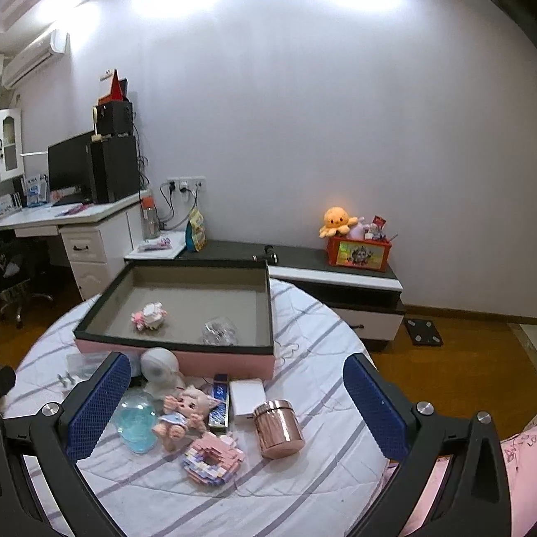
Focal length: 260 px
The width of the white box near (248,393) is 41 mm.
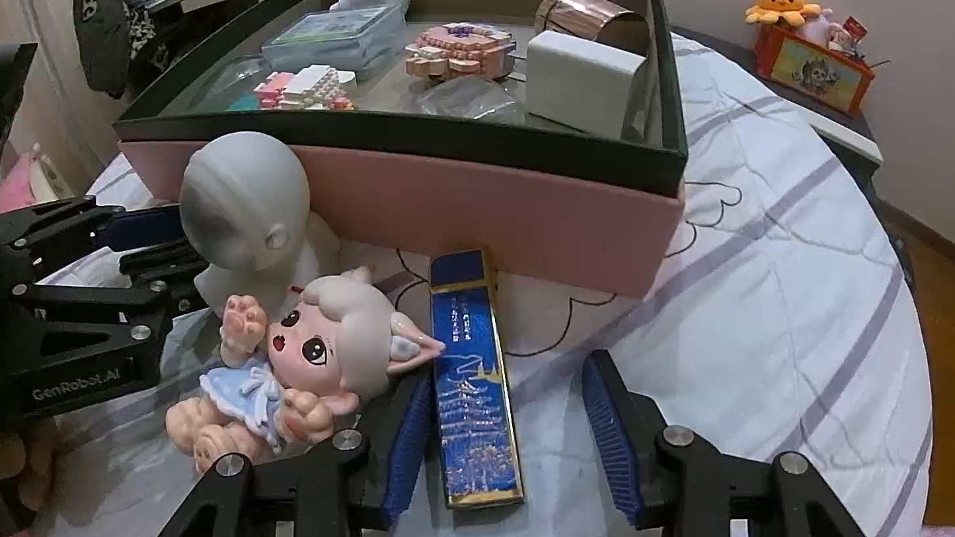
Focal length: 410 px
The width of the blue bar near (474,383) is 20 mm.
